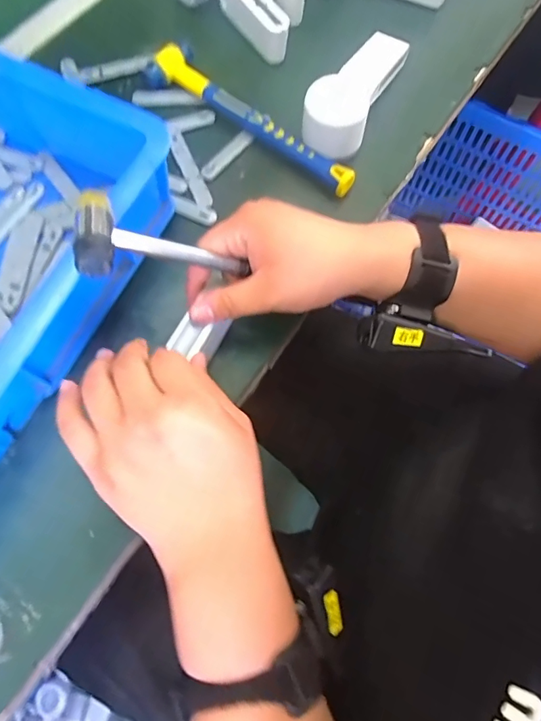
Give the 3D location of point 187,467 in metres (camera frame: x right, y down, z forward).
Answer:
(-0.046, 0.059, 0.262)

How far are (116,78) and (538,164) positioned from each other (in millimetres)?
851

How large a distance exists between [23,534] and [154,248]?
0.756 feet

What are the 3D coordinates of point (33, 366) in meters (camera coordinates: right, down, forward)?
(-0.179, 0.004, 0.355)

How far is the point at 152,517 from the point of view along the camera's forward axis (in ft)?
0.900

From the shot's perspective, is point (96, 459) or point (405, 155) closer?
point (96, 459)

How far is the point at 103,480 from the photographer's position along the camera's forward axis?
275mm

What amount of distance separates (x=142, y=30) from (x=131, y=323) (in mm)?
392

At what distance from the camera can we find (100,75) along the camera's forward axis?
0.483m

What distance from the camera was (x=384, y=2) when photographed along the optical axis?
0.538 m

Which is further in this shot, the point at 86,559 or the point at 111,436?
the point at 86,559

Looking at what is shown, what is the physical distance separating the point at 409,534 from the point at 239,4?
0.526 metres

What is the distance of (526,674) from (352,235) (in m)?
0.272

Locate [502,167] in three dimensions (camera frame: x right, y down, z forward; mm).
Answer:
(498, -414, 1000)

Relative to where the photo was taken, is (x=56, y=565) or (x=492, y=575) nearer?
(x=492, y=575)

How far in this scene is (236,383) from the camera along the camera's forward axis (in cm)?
38.9

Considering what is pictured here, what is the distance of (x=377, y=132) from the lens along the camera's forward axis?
67.2 cm

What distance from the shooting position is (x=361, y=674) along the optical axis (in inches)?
11.46

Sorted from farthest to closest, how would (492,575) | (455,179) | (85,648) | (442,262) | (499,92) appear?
1. (455,179)
2. (499,92)
3. (85,648)
4. (442,262)
5. (492,575)

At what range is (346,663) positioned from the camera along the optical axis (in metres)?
0.303

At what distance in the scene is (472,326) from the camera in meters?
0.374

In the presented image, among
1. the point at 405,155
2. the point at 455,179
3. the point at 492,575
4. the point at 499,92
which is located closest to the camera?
the point at 492,575
